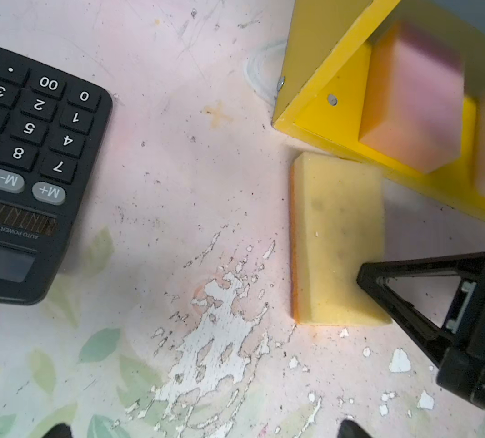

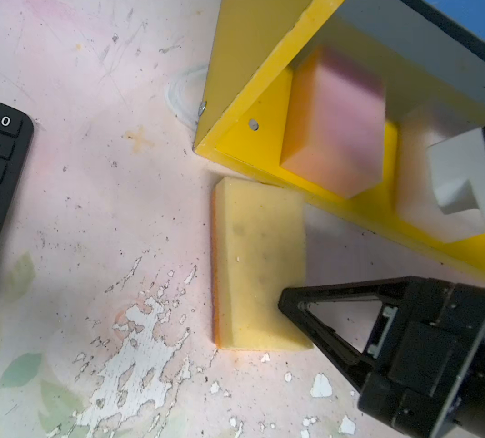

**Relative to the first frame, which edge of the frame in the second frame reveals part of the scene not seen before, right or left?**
Right.

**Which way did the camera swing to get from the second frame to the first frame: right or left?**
Left.

